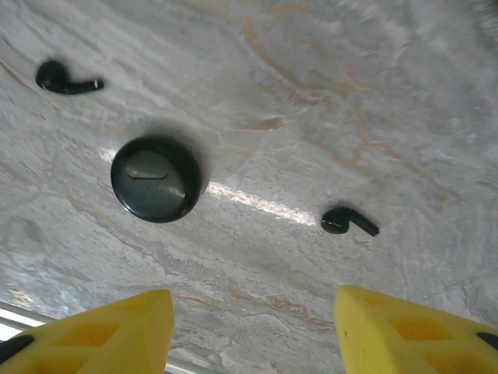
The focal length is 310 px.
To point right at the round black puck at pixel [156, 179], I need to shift 49 millimetres to the left and 9 millimetres up.
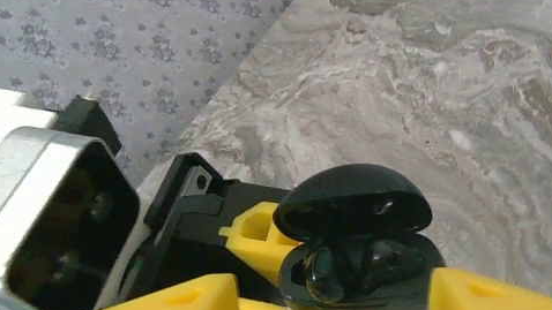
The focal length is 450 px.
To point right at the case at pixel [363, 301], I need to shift 8 millimetres to the right and 23 millimetres down.
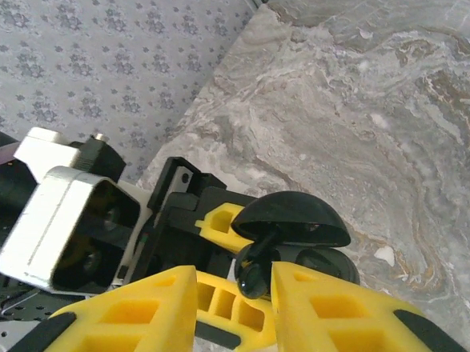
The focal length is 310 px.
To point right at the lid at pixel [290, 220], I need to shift 21 millimetres to the right and 3 millimetres up.
